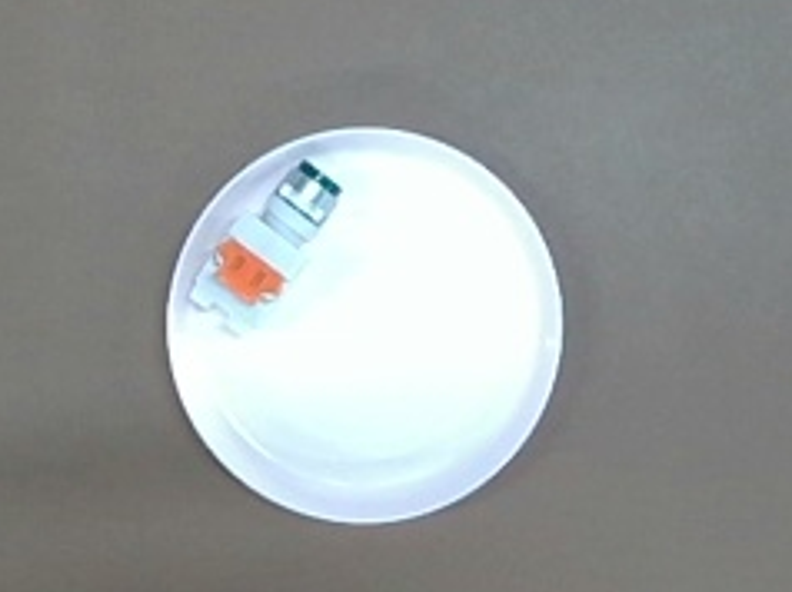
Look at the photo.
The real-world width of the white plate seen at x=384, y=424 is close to 185 mm.
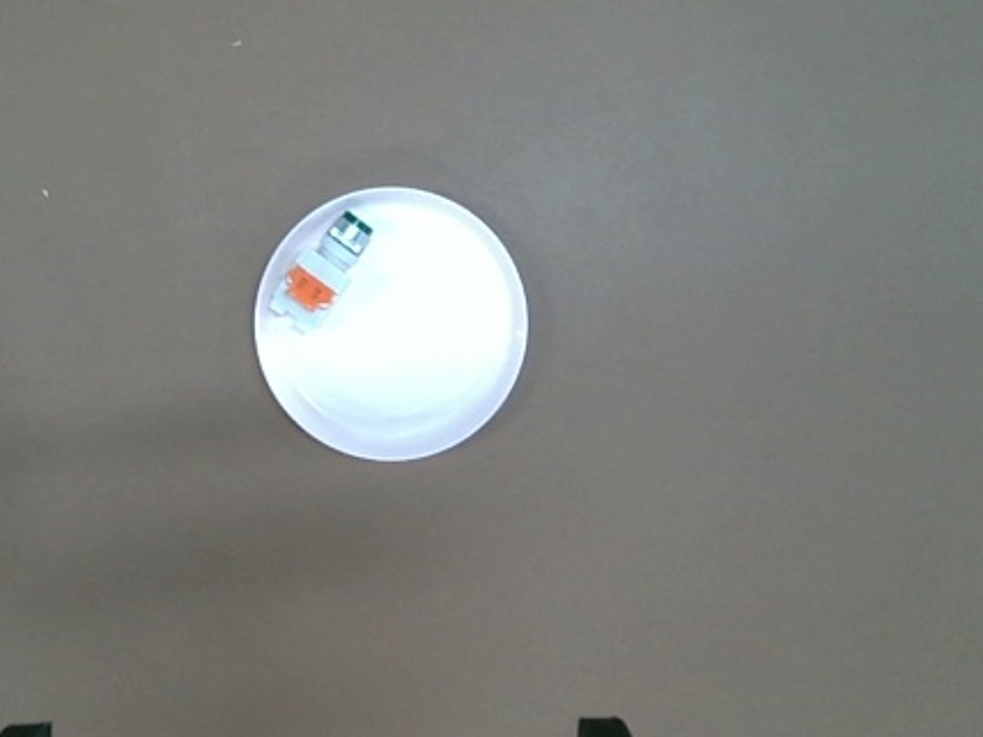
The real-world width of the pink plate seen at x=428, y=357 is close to 186 mm.
